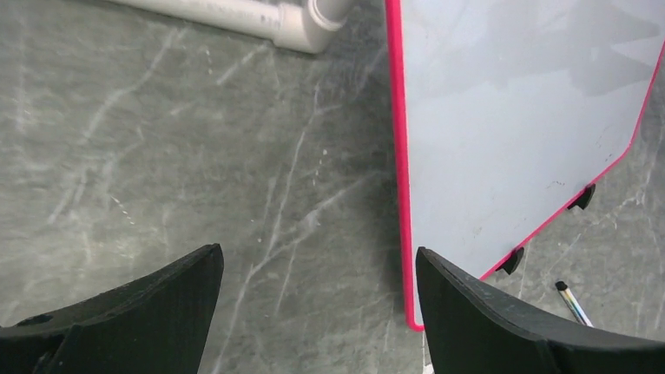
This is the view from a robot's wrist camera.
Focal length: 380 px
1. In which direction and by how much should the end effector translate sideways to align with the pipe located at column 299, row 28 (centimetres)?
Left 2 centimetres
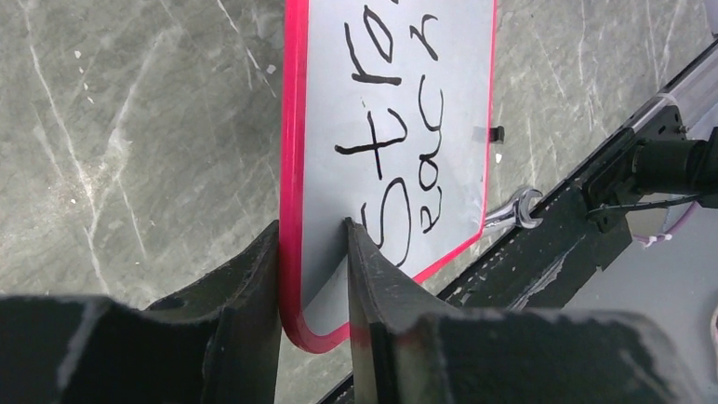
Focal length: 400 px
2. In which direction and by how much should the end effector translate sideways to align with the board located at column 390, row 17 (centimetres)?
Right 3 centimetres
